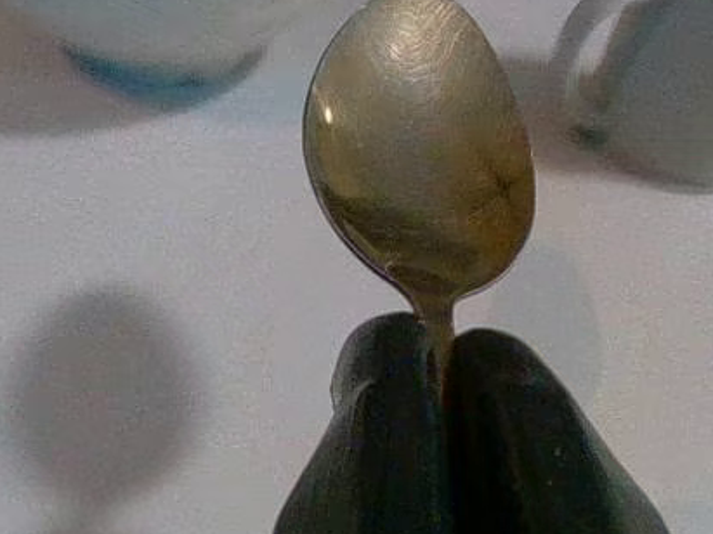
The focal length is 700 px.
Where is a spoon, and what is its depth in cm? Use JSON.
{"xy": [422, 151], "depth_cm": 11.8}
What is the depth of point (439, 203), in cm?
11.6
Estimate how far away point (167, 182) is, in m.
0.231
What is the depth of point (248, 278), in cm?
21.0
